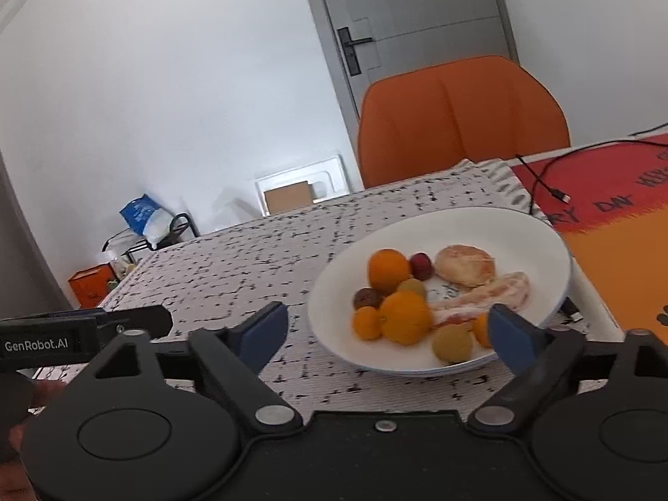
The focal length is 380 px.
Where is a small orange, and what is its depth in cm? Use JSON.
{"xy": [387, 268], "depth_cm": 30.1}
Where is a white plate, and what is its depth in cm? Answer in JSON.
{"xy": [521, 243], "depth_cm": 30.0}
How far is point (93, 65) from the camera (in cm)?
153.0
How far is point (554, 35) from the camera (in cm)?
115.9
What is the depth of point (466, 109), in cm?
82.0
